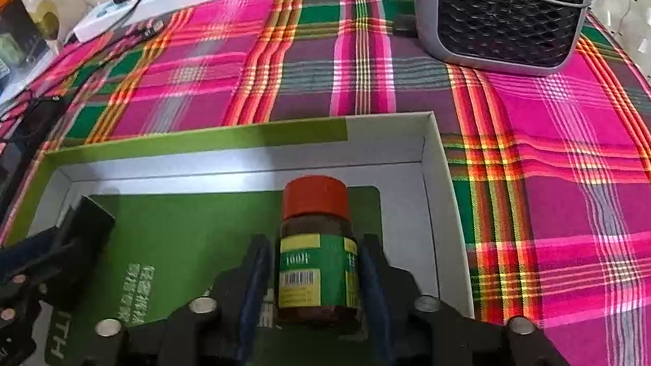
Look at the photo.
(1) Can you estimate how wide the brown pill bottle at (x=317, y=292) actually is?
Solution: The brown pill bottle at (x=317, y=292) is approximately 1.1 in in width.
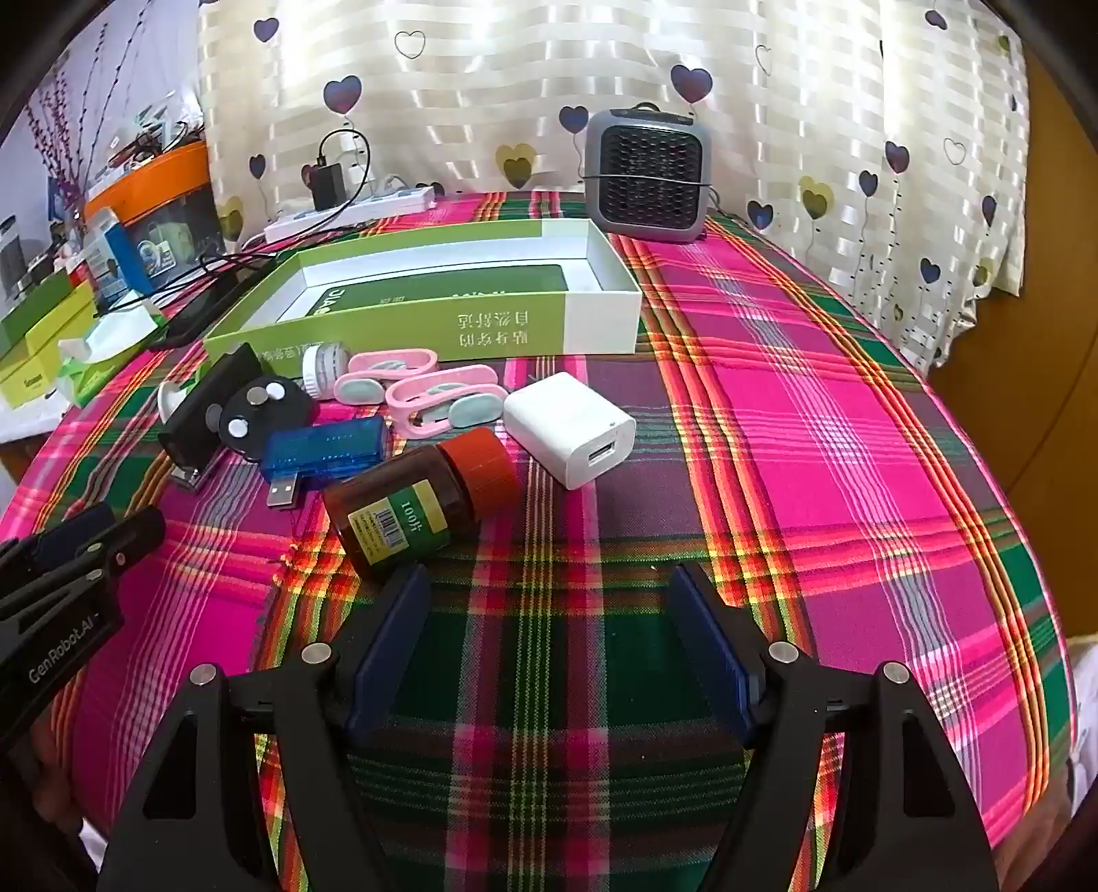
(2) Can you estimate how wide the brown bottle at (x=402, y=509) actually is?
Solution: The brown bottle at (x=402, y=509) is approximately 1.2 in in width.
